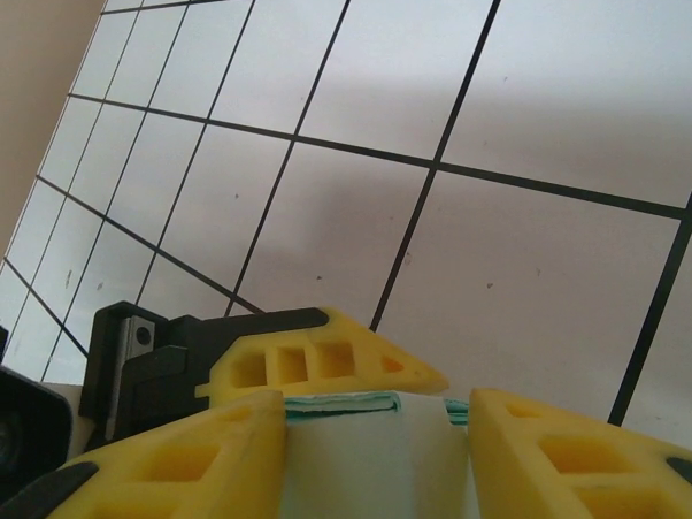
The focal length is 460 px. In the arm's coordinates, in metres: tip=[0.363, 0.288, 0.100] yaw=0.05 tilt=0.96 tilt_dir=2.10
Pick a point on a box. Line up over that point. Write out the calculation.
Box: pixel (375, 462)
Going straight down, the gripper lands at: (377, 415)
Gap right in the picture ≈ 0.007 m
Gap up in the picture ≈ -0.007 m
Picture right, in the arm's axes = (cos(yaw), sin(yaw)) = (cos(0.05), sin(0.05)) = (0.999, 0.050)
Picture up, in the arm's axes = (-sin(yaw), cos(yaw)) = (-0.050, 0.999)
Move = gap right · picture right + gap up · picture up = 0.007 · (0.999, 0.050) + (-0.007) · (-0.050, 0.999) = (0.007, -0.007) m
New position = tip + move = (0.363, 0.288) + (0.007, -0.007) = (0.370, 0.281) m
Distance to move = √(0.007² + (-0.007)²) = 0.010 m
Lined up before moving (within 0.02 m)? 0.010 < 0.02, so yes
